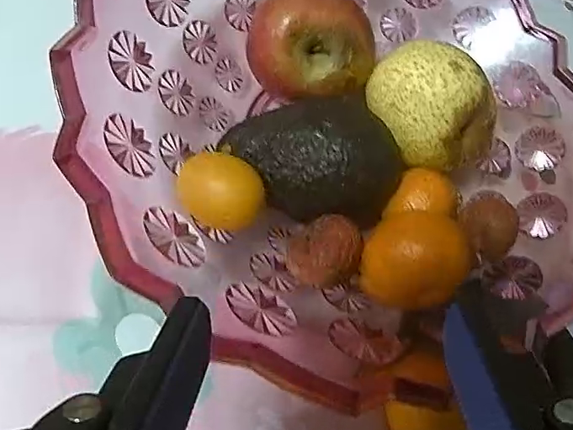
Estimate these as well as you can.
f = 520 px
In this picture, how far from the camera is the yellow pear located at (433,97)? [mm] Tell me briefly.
The yellow pear located at (433,97) is at a depth of 231 millimeters.
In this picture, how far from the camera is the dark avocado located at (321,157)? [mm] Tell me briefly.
The dark avocado located at (321,157) is at a depth of 219 millimeters.
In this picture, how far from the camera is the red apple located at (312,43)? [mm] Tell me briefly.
The red apple located at (312,43) is at a depth of 241 millimeters.
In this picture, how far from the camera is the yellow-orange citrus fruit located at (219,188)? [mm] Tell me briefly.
The yellow-orange citrus fruit located at (219,188) is at a depth of 200 millimeters.
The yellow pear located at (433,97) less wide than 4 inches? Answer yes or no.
yes
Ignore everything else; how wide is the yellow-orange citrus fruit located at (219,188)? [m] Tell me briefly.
The true width of the yellow-orange citrus fruit located at (219,188) is 0.037 meters.
